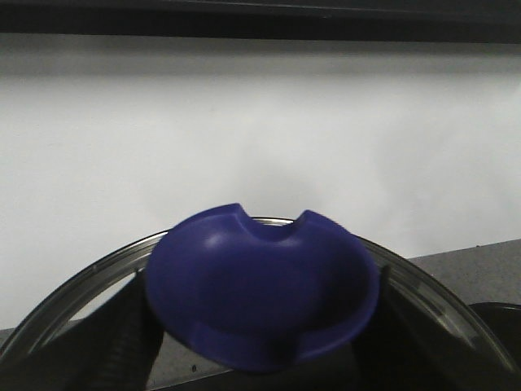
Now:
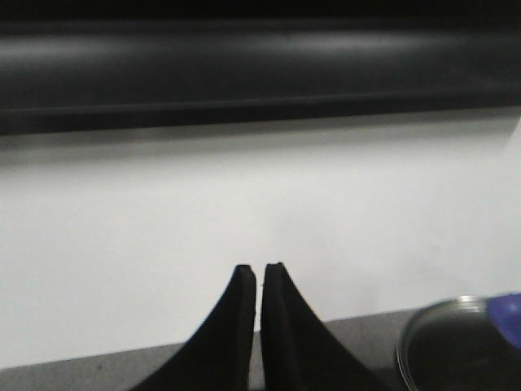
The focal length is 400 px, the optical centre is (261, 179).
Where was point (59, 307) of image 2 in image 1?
out of view
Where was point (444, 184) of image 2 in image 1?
[448, 133]
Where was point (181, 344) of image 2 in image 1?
hidden
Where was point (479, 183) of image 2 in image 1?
[483, 133]
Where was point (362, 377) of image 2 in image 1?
on the gripper
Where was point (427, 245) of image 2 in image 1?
[416, 198]
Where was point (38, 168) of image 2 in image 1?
out of view
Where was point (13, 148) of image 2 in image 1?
out of view
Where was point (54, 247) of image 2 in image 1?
out of view
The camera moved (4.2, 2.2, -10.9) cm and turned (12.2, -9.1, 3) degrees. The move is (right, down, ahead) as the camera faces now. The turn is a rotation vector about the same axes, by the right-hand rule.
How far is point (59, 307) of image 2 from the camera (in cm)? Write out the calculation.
Match in image 1: out of view, so can't triangulate
Estimated depth ≈ 48.3 cm
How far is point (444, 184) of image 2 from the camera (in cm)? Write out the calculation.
Match in image 1: (448, 133)
Lens distortion: small
With the camera's turn undone = (448, 133) rotated by (-12.2, 9.1, -3) degrees = (531, 206)
Parallax in x = 531 − 444 = 87 px
Pixels from centre = 531 − 261 = 270 px
Depth = (focal length × move right − pixels from centre × move ahead) ÷ parallax = (400 × 4.2 − 270 × (-10.9)) ÷ 87 = (1680 − (-2943)) ÷ 87 = 4623 ÷ 87 = 53.1 cm
